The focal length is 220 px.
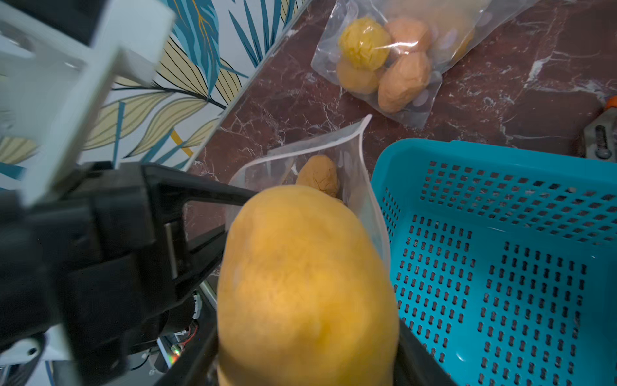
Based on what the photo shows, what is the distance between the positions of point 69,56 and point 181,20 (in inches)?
18.82

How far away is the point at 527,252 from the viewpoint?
261 millimetres

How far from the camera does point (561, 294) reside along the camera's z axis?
23.8 centimetres

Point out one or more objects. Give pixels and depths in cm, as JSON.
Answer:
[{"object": "yellow-orange potato", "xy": [307, 286], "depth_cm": 6.4}]

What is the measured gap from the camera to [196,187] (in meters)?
0.113

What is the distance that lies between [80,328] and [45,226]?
3.4 centimetres

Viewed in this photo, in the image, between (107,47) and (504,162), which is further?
(504,162)

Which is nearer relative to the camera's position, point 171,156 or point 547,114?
point 547,114

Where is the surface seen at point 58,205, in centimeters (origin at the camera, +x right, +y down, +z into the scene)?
(-7.7, 0.4, 6.5)

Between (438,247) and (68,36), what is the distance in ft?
1.146

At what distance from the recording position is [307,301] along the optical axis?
6.2cm

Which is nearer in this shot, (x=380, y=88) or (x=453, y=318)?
(x=453, y=318)

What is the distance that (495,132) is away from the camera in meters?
0.308

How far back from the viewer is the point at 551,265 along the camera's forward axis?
0.810ft

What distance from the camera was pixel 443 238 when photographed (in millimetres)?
292

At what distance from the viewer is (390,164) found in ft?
0.785

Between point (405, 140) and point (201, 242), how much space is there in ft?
0.707

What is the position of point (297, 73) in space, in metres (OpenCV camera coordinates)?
(-0.026, -0.240, 0.475)
